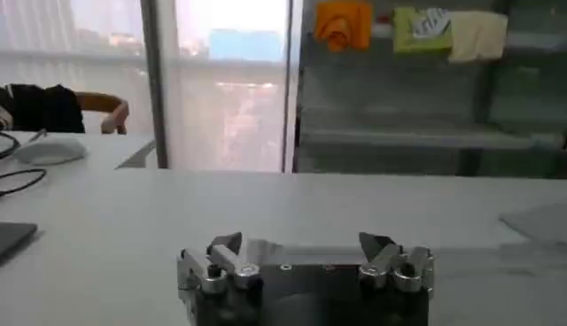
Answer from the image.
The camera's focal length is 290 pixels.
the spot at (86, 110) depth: 1.4 m
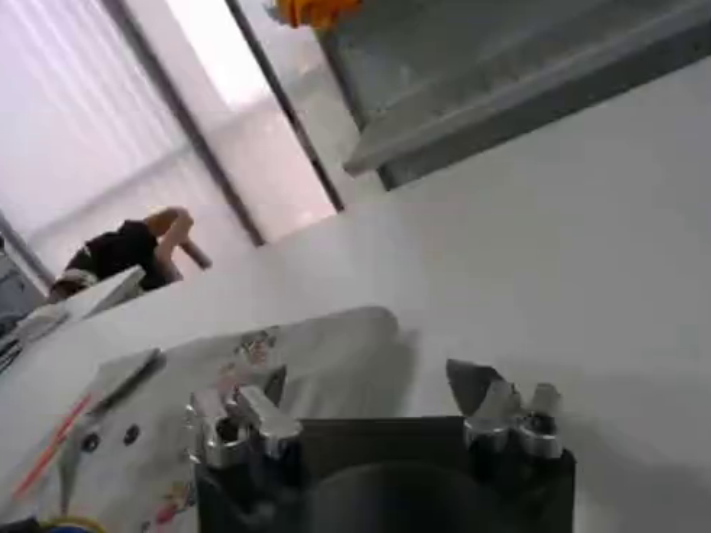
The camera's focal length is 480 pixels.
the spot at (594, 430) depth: 0.2 m
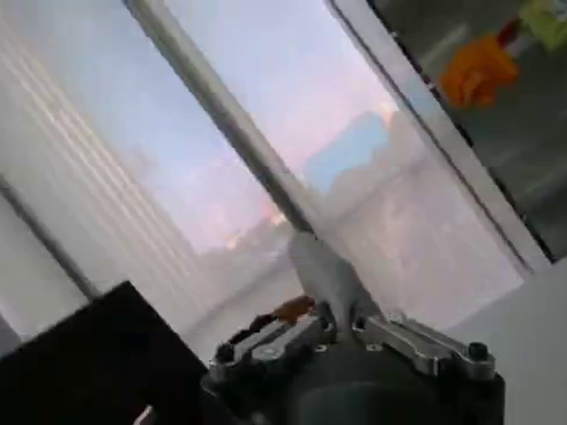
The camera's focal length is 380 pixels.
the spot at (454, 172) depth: 1.5 m
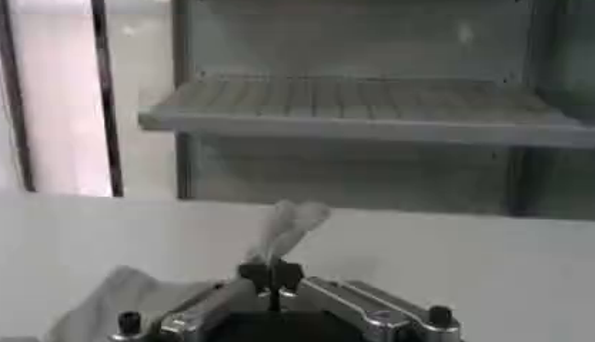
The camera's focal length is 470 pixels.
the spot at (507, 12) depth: 1.2 m
